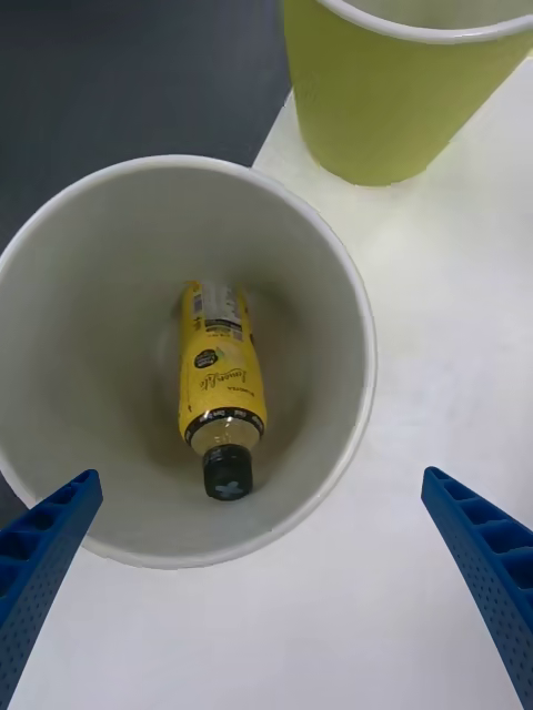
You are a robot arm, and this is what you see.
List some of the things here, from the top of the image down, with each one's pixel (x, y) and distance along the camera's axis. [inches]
- yellow-green bucket: [381, 87], 10.6 in
- white bucket: [91, 284], 11.5 in
- yellow bottle: [222, 412], 11.2 in

